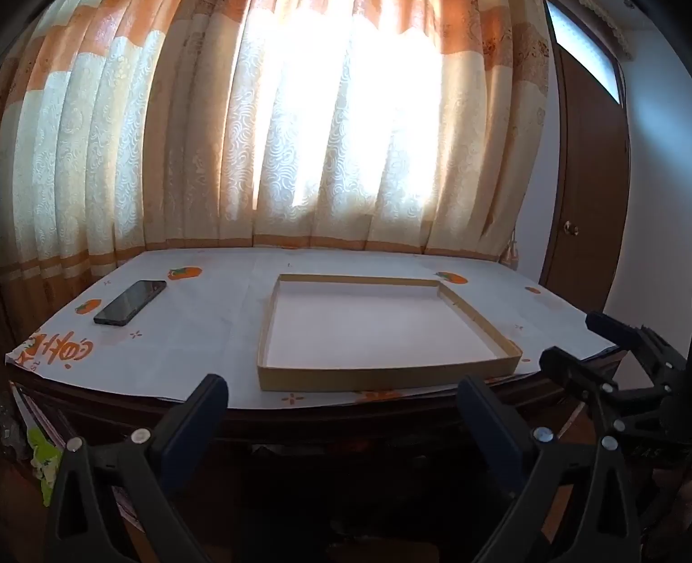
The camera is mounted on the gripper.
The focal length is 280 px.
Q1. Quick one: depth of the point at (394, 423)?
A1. 23.9 cm

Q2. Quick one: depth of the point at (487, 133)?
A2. 67.7 cm

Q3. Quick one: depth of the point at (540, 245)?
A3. 93.9 cm

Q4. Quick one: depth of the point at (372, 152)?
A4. 67.2 cm

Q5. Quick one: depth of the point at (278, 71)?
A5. 53.7 cm

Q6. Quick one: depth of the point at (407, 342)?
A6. 35.2 cm

